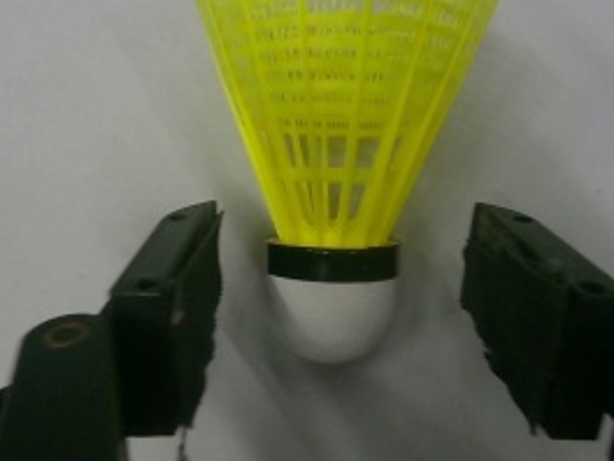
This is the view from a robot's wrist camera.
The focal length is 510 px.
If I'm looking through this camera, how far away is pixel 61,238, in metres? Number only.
0.12
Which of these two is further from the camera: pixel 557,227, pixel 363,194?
pixel 557,227
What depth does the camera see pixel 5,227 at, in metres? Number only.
0.12
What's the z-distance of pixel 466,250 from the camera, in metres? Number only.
0.11
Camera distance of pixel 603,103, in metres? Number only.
0.12
